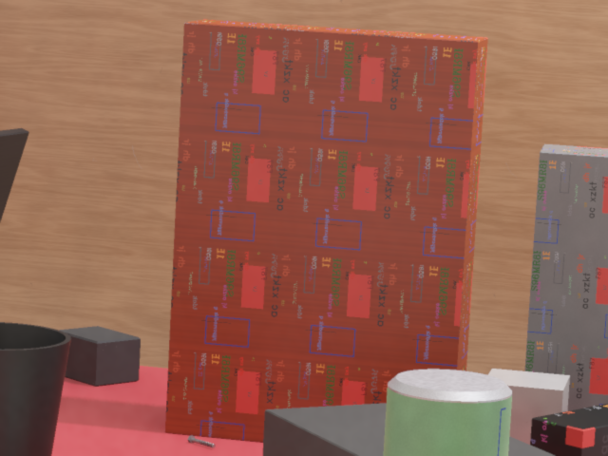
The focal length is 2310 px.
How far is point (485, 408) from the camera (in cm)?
119.6
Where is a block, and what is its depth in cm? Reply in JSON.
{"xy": [103, 356], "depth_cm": 174.2}
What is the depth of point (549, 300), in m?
1.631
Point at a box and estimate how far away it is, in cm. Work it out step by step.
Pixel: (318, 218)
Edge pixels: (175, 227), (473, 246)
Size in pixels = √((473 - 175)² + (246 - 227)²) = 299 px
Actual size ≈ 20.4 cm
Distance from the camera = focal length × actual size / size in pixels = 2310 × 20.4 / 299 = 157.6 cm
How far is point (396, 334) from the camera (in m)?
1.562
